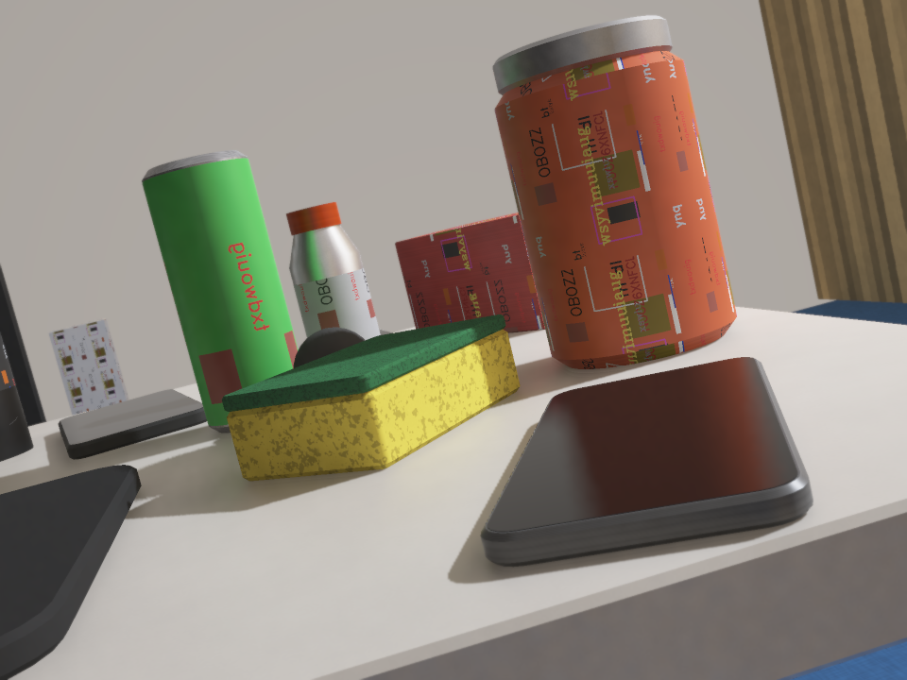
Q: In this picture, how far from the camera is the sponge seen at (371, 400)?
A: Approximately 0.355 m.
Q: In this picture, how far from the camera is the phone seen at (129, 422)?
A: Approximately 0.586 m.
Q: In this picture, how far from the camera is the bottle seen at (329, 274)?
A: Approximately 0.595 m.
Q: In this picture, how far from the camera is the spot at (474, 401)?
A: Approximately 0.410 m.
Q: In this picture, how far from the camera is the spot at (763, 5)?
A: Approximately 5.421 m.
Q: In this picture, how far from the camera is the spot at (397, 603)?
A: Approximately 0.229 m.
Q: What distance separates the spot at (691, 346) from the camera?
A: Approximately 0.439 m.
